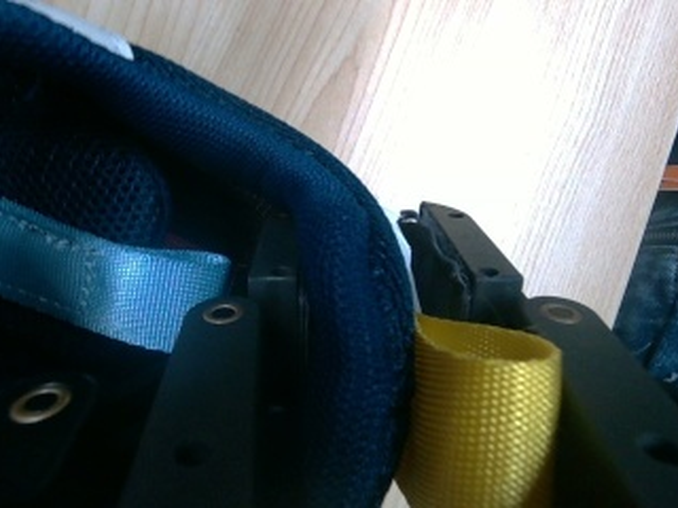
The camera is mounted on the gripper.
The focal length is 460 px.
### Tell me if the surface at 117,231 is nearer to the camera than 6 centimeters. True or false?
false

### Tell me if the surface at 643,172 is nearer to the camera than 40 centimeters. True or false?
true

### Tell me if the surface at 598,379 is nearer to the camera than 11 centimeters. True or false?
true

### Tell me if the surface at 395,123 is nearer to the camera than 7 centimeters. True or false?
false

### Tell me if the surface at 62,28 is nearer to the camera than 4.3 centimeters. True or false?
false

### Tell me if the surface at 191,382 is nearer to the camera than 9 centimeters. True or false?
true

